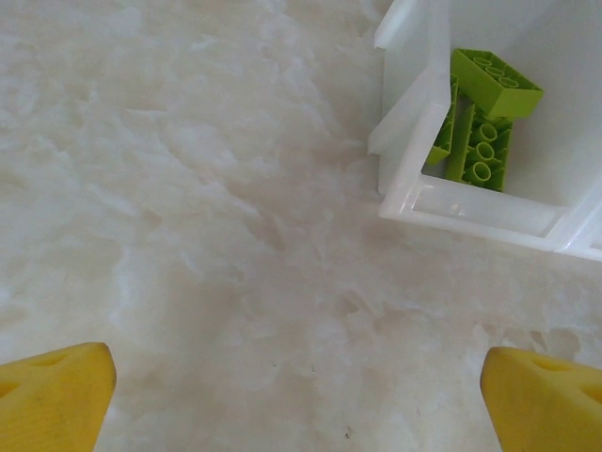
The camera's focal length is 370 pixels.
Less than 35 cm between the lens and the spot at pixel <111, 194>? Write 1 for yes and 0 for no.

1

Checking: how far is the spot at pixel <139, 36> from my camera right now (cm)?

Around 23.2 cm.

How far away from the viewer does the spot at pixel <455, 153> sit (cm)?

Around 24.2 cm.

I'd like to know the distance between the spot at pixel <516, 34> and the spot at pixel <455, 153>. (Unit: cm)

Around 12.1 cm.

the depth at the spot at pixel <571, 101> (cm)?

Around 22.7 cm.

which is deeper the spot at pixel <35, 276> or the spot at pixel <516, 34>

The spot at pixel <516, 34>.

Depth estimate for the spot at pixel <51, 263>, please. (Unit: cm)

Around 18.4 cm.

